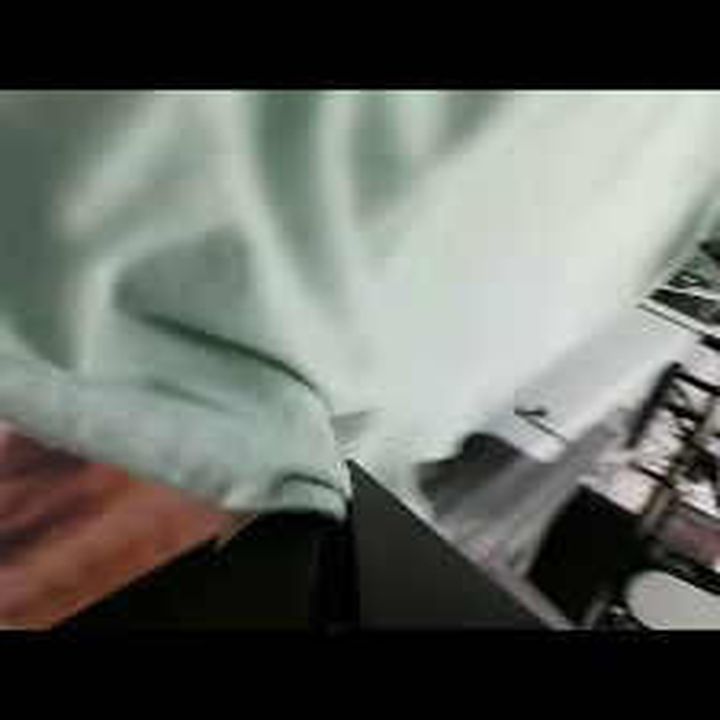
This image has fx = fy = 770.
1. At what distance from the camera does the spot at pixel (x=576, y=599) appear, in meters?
0.705 m
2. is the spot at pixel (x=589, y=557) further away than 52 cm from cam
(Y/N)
Y
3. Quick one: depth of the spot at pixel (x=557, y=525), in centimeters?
72.4 cm
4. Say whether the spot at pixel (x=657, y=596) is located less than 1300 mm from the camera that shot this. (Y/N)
Y
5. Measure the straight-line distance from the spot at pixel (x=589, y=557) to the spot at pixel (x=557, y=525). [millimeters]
40 mm
